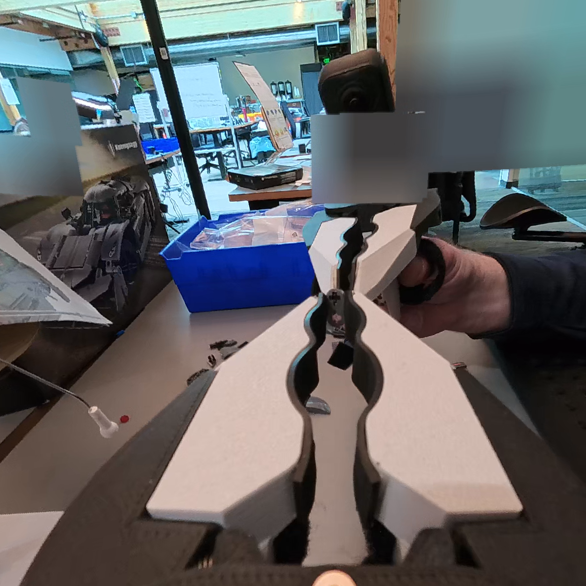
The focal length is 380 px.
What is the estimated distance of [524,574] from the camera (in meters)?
0.047

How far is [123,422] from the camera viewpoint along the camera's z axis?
40.1 cm

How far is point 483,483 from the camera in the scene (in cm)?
6.0

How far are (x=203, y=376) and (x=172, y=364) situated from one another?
0.422 m

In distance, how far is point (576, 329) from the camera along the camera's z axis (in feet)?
1.112

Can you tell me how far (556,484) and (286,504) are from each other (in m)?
0.049

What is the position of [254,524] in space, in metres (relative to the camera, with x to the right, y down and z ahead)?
(-0.006, 0.041, 0.064)

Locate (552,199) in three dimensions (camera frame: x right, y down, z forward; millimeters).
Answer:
(2482, -882, 3418)

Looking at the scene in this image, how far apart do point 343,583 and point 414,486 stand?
0.021m

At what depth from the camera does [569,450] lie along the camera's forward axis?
258 mm

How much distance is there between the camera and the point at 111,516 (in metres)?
0.063

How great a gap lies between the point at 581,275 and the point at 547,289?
1.61 inches

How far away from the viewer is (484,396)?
80 mm

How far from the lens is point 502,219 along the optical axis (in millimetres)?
553

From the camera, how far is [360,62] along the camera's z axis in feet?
0.790

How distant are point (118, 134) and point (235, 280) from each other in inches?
11.38

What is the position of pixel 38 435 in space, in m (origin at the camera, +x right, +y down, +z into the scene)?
(-0.257, 0.149, 0.407)

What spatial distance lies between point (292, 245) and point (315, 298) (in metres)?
0.413
